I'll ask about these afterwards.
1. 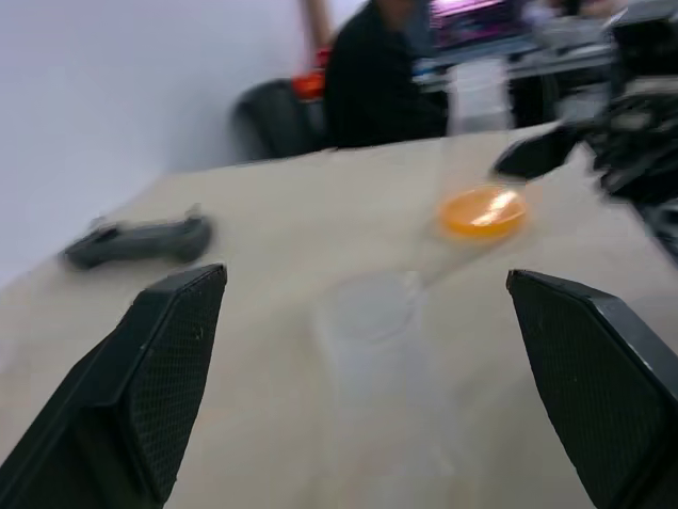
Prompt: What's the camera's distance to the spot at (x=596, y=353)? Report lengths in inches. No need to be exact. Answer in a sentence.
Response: The z-distance from the camera to the spot at (x=596, y=353) is 3in.

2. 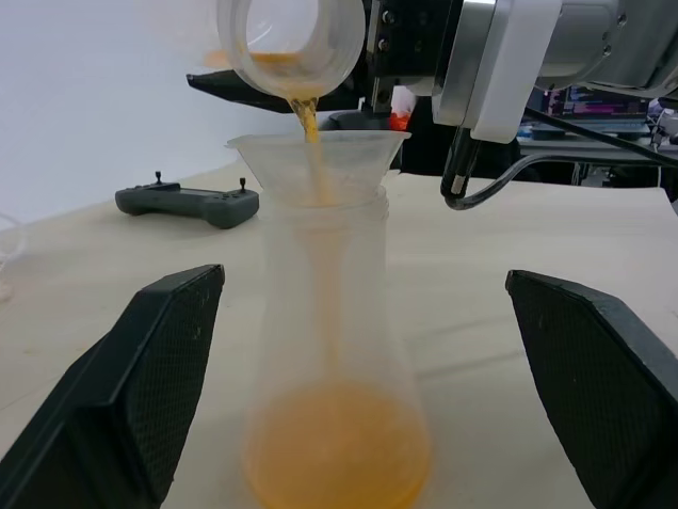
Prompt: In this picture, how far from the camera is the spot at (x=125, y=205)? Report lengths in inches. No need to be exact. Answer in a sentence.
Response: From the lens, the spot at (x=125, y=205) is about 24in away.

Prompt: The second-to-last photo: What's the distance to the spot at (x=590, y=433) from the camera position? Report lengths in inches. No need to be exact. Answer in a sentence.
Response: The camera's distance to the spot at (x=590, y=433) comes out to 3in.

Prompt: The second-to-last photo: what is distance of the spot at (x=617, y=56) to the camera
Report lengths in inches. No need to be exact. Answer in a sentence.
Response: The camera's distance to the spot at (x=617, y=56) comes out to 10in.

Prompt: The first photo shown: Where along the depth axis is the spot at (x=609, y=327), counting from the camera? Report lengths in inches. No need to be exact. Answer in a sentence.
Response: The camera's distance to the spot at (x=609, y=327) comes out to 3in.

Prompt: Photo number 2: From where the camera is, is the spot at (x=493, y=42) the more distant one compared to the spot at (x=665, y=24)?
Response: No

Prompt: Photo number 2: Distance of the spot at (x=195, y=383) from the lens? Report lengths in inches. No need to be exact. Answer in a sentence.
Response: In camera coordinates, the spot at (x=195, y=383) has a depth of 3in.

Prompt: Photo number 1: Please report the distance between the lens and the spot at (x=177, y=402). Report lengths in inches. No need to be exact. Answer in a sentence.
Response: The spot at (x=177, y=402) lies at roughly 3in from the camera.

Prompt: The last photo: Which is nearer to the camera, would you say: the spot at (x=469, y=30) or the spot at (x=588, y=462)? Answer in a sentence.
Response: Looking at the spot at (x=469, y=30) and the spot at (x=588, y=462), the camera sits closer to the spot at (x=588, y=462).

